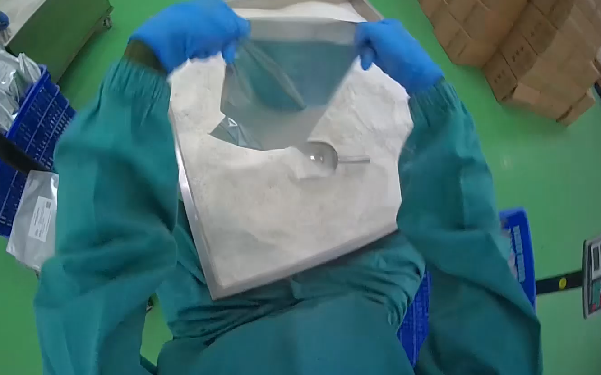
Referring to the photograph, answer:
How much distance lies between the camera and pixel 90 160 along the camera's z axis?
0.165 metres

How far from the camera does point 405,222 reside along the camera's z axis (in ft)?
1.086

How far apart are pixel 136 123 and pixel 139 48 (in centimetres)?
6.1

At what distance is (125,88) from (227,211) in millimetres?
395

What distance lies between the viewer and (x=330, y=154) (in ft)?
2.226

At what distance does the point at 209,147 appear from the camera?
1.912 ft

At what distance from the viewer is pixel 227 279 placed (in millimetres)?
511

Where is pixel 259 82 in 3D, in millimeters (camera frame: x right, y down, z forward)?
(-48, -129, 320)

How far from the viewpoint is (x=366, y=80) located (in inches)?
24.89

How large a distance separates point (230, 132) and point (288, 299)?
33.8 centimetres

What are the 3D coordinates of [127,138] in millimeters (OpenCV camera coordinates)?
(-131, -36, 179)

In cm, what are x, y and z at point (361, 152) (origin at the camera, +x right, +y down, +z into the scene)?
(15.5, -8.4, 68.2)

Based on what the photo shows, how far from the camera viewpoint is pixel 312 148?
2.204 feet

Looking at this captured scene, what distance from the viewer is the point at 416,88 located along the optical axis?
0.288 m

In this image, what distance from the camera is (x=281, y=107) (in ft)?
1.169
